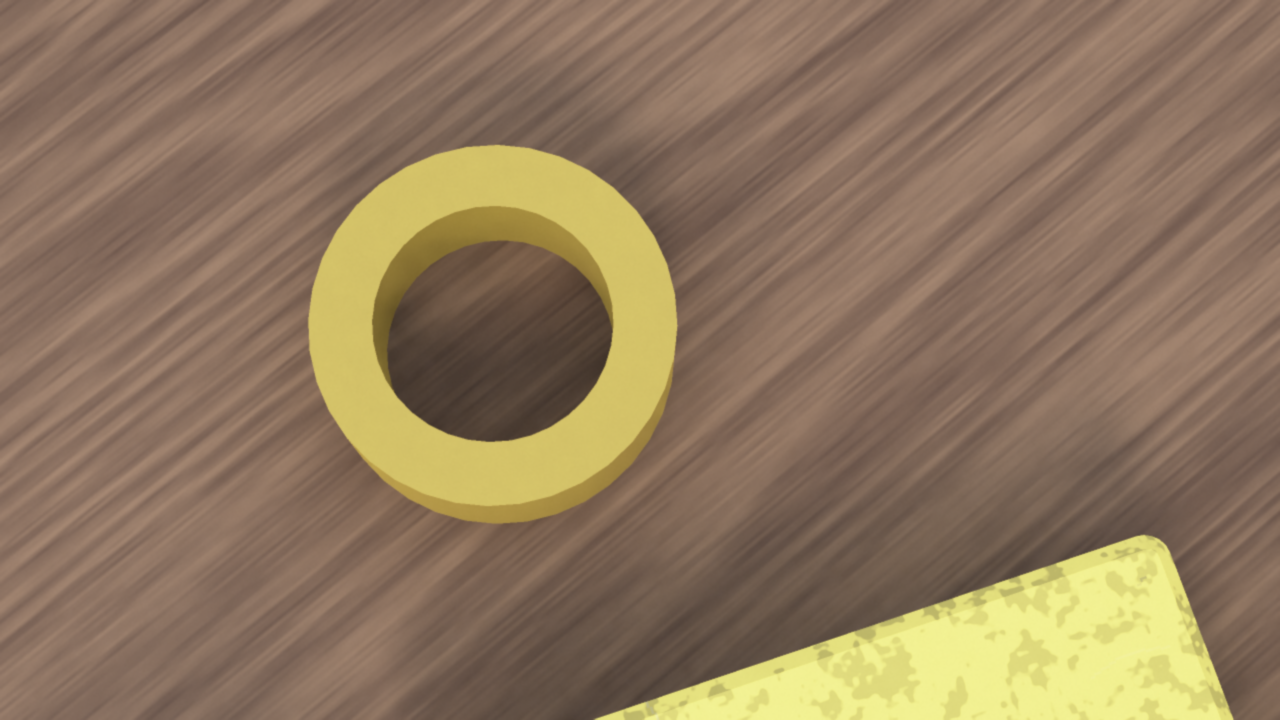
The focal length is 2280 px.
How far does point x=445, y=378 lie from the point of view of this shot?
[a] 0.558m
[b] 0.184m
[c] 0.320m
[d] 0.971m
c
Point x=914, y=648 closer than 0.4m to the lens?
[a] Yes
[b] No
a
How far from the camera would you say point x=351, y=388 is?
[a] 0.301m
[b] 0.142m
a
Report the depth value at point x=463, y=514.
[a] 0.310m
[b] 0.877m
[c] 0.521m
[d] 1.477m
a
